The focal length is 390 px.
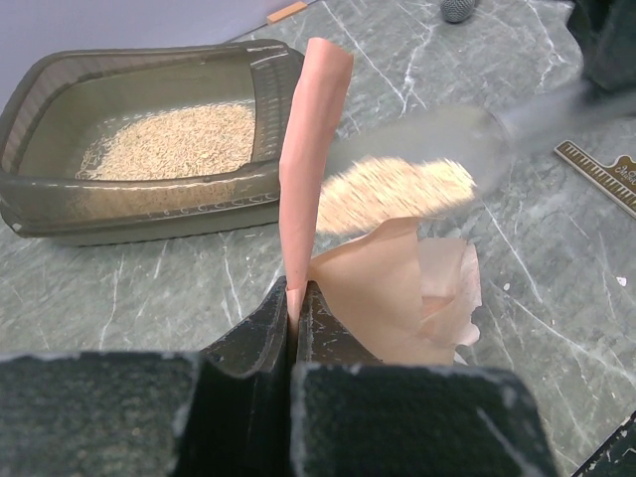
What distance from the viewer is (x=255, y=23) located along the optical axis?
697mm

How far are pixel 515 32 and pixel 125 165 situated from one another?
23.72 inches

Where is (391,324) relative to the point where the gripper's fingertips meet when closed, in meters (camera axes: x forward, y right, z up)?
(0.011, 0.036, -0.017)

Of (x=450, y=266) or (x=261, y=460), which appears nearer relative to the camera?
(x=261, y=460)

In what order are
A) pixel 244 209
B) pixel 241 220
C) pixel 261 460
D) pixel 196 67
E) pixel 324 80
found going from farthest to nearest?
pixel 196 67 → pixel 241 220 → pixel 244 209 → pixel 324 80 → pixel 261 460

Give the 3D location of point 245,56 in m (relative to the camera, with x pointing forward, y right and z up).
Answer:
(0.486, -0.089, 0.233)

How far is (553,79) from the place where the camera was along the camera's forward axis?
1.721 ft

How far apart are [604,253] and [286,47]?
1.381 ft

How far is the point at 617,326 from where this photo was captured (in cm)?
34.4

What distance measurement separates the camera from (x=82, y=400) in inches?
1.26

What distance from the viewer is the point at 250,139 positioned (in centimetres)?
50.9

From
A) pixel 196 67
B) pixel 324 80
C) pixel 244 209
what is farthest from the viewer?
pixel 196 67

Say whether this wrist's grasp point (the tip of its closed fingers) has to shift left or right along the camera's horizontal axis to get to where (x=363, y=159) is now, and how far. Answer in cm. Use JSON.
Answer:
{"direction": "right", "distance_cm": 3.2}

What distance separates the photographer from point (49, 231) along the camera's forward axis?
39.3cm

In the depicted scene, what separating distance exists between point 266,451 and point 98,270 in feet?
1.42

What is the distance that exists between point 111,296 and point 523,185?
47.0 centimetres

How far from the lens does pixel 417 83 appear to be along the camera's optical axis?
1.793 feet

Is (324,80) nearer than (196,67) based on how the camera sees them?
Yes

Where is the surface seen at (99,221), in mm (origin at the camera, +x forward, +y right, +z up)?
(384, -216, 20)

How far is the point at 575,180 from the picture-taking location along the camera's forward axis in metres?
0.43

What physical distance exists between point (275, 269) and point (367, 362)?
1.121ft

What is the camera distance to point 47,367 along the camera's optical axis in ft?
0.11

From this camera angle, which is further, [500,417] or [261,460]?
[261,460]

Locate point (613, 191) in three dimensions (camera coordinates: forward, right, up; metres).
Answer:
(0.413, 0.319, 0.053)

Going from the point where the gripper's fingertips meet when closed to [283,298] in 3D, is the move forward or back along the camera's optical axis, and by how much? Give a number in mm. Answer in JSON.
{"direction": "back", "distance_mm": 30}

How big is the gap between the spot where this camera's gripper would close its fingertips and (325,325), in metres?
0.05

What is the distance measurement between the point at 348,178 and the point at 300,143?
121 mm
